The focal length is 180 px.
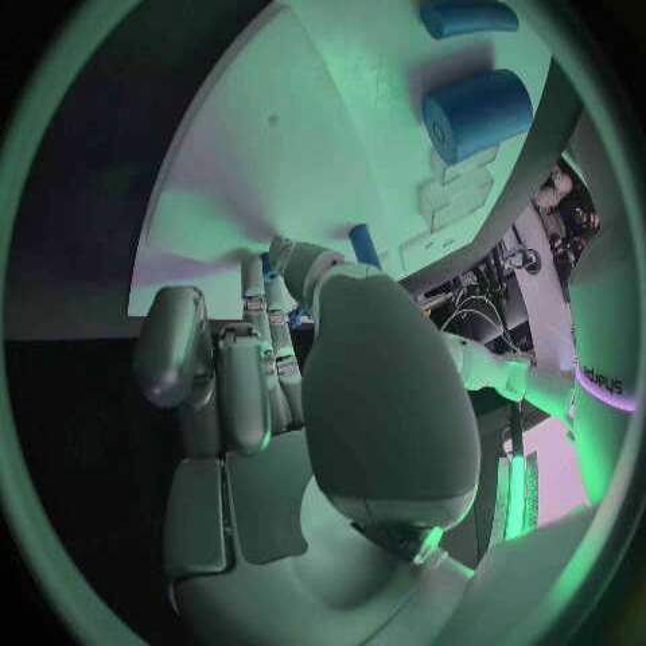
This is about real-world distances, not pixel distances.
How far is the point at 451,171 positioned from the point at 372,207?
70 millimetres

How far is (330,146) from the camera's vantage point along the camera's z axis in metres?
0.08

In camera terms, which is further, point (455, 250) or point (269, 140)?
point (455, 250)

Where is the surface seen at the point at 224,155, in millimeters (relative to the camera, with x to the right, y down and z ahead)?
(-45, -63, 65)

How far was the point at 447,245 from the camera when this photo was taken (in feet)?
0.81

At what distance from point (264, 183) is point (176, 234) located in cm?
6.2

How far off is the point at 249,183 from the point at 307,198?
0.04 m

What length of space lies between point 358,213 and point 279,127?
0.09 metres

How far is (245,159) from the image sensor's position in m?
0.07

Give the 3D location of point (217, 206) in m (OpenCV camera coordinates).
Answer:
(-0.059, -0.054, 0.088)

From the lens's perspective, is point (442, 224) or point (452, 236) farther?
point (452, 236)

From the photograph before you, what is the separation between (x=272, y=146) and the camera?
7.1cm

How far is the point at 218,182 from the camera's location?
76 millimetres

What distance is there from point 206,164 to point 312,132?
0.05 metres

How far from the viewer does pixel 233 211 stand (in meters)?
0.10

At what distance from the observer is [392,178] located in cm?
11.1

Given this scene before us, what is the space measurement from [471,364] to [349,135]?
0.50 m

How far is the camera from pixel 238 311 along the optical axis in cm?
22.8

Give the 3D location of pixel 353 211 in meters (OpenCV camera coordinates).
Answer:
(0.028, -0.071, 0.135)

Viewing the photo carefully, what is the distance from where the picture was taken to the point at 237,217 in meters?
0.10

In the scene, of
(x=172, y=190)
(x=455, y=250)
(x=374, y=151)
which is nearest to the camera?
(x=172, y=190)

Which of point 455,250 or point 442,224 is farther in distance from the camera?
point 455,250

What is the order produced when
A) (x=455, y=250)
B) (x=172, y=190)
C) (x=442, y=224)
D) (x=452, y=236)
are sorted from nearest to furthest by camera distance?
(x=172, y=190) < (x=442, y=224) < (x=452, y=236) < (x=455, y=250)
